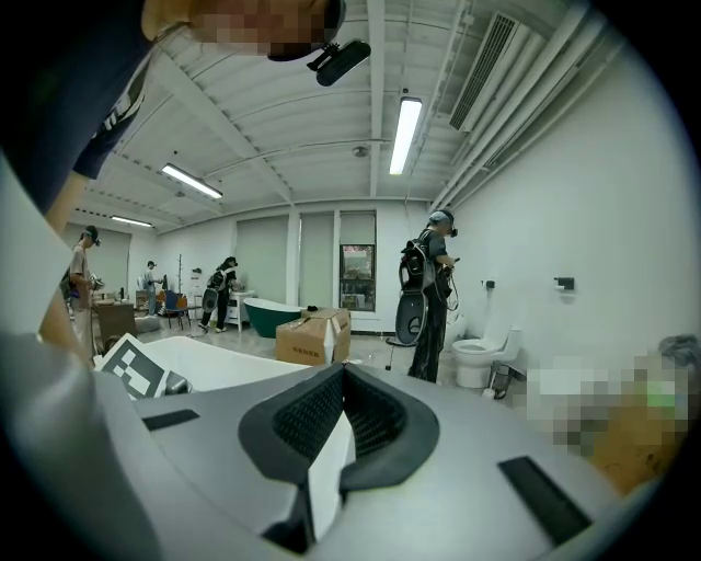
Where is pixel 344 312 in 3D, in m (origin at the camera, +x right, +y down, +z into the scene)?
(-0.029, 0.351, 2.060)

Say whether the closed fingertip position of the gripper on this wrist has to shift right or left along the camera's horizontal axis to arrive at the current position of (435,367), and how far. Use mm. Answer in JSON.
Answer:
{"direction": "right", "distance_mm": 812}

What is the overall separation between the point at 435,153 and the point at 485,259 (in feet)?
5.345

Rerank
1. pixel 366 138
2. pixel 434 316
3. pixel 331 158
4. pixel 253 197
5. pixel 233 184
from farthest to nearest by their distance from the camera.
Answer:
pixel 253 197 > pixel 233 184 > pixel 331 158 > pixel 366 138 > pixel 434 316

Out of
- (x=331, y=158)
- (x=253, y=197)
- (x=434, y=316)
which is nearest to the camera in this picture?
(x=434, y=316)

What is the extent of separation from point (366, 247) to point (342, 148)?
1813 mm

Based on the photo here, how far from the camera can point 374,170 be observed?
2.113 meters

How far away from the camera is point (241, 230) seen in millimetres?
3525

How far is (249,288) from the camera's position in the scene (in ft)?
11.443

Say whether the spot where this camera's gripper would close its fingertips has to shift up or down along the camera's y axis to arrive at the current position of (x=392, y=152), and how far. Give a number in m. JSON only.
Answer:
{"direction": "up", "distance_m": 1.594}

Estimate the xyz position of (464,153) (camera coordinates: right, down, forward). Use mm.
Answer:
(1493, -1657, 1501)

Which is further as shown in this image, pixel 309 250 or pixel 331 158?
pixel 309 250

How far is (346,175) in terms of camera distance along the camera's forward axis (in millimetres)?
2501

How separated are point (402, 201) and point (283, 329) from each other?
315.4 cm

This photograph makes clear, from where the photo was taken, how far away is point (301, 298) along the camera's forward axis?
11.234ft

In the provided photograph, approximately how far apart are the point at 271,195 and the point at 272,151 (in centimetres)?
157.0

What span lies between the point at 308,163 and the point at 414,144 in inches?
60.78

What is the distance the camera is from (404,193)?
280.4 centimetres

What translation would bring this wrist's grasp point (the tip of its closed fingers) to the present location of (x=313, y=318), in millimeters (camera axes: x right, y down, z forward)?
(-360, 319, 1699)

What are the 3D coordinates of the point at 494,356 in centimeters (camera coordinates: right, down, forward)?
(136.2, 66.1, 115.5)

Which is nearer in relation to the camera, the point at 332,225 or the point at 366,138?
the point at 366,138

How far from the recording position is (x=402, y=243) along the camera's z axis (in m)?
3.047

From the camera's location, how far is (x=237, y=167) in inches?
78.34

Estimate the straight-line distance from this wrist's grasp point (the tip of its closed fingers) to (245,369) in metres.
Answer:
0.914

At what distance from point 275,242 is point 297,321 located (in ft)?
7.153

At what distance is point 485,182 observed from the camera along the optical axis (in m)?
1.694
